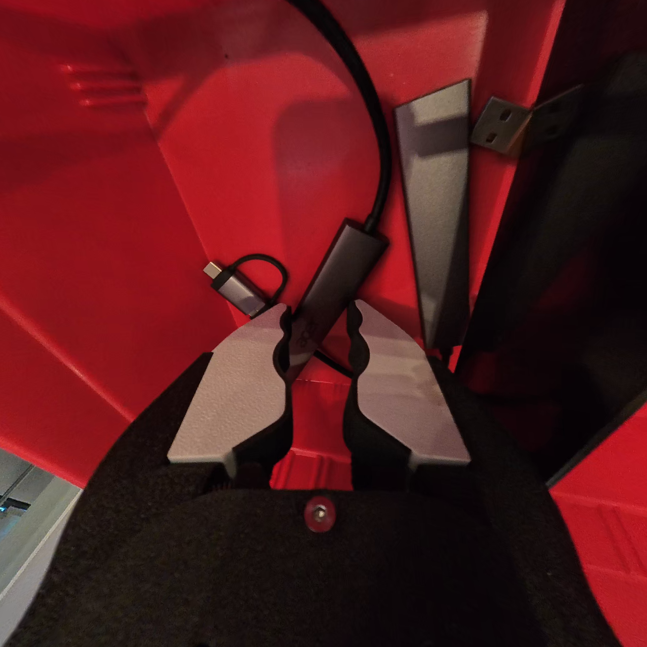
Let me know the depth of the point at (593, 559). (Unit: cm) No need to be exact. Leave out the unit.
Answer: 12
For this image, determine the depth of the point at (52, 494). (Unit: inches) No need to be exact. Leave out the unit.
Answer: 90
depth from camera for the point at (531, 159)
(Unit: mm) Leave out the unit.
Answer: 83
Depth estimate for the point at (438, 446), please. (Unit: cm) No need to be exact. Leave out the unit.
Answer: 7
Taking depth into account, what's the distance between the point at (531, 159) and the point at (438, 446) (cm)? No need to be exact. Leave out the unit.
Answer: 9
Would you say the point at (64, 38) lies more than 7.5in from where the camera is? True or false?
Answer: false
